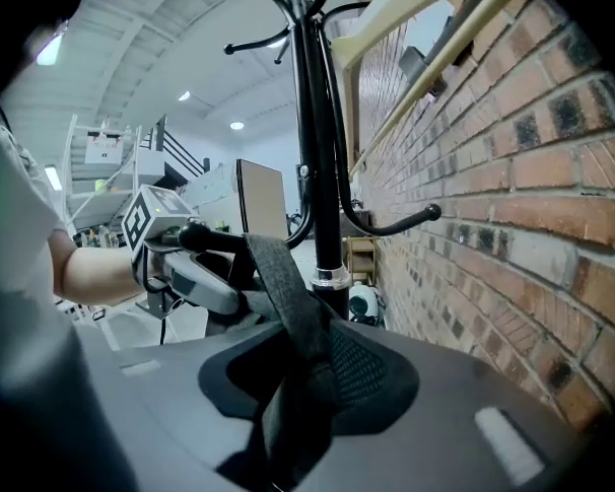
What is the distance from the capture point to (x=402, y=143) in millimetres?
598

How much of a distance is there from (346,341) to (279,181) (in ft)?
8.319

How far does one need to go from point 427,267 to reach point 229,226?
1966 mm

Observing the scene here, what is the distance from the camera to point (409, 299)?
0.662 meters

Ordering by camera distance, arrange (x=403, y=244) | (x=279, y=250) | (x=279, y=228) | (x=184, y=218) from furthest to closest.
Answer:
(x=279, y=228), (x=403, y=244), (x=184, y=218), (x=279, y=250)

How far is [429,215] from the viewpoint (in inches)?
5.90

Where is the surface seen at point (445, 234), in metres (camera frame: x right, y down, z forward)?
(0.409, -0.035, 0.361)

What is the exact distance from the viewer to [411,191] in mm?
597

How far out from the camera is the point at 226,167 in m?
1.641

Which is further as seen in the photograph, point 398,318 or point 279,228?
point 279,228

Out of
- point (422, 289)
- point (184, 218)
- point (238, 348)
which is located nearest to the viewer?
point (238, 348)

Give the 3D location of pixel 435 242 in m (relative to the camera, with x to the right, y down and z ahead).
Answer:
(0.430, -0.011, 0.420)

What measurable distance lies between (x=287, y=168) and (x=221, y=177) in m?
3.745

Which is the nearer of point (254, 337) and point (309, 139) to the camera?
point (254, 337)

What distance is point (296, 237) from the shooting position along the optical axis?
0.149 metres

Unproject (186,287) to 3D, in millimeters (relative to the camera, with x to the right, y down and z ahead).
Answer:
(-116, 39, 123)

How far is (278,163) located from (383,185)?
4.742m

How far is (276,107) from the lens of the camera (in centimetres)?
432.2

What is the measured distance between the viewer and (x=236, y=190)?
5.415 feet

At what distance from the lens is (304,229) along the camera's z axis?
0.150 metres

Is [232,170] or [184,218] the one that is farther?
[232,170]

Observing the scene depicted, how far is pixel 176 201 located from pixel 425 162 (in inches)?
27.02

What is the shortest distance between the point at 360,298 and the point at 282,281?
1.275 m
